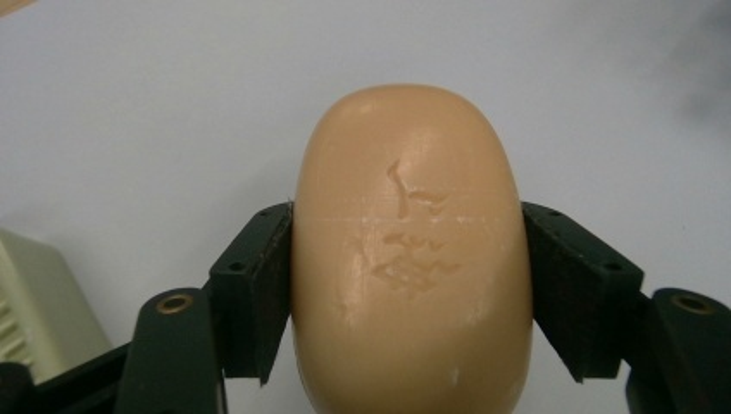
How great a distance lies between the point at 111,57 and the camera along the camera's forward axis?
23.9 centimetres

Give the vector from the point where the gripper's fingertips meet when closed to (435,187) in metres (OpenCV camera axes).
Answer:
(0.005, -0.012, -0.036)

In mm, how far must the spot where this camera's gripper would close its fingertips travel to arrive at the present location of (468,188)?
39

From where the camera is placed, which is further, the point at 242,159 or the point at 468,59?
the point at 468,59

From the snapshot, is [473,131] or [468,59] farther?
[468,59]

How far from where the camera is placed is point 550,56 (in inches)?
8.83

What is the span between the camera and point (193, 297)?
6.6 centimetres

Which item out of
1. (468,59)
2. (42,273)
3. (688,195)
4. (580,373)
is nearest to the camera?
(580,373)

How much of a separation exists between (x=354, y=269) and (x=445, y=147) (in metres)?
0.033

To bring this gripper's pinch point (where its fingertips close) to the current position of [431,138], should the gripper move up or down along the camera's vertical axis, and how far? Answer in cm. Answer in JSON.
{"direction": "up", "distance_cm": 2.2}

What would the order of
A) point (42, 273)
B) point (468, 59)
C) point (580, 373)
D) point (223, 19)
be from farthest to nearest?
1. point (223, 19)
2. point (468, 59)
3. point (42, 273)
4. point (580, 373)

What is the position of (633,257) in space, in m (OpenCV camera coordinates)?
(0.120, 0.023, 0.166)

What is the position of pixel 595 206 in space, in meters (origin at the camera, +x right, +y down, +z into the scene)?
(0.110, -0.001, 0.178)

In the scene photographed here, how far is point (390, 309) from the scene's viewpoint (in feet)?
0.228

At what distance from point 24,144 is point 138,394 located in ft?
0.774

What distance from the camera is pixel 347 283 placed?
0.235 feet

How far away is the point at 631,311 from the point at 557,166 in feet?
0.455

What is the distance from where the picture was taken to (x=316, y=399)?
0.073m

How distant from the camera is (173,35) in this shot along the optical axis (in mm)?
246

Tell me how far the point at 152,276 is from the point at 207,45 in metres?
0.153

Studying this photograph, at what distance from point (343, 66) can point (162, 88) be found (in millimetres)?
110

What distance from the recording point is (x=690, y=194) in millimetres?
179

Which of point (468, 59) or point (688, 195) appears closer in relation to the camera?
point (688, 195)

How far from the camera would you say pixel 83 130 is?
212 millimetres

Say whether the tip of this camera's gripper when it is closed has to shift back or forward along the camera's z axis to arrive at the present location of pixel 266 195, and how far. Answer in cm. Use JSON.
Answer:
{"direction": "forward", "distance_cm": 7.4}

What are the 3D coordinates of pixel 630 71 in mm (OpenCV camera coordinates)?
(154, -79, 216)
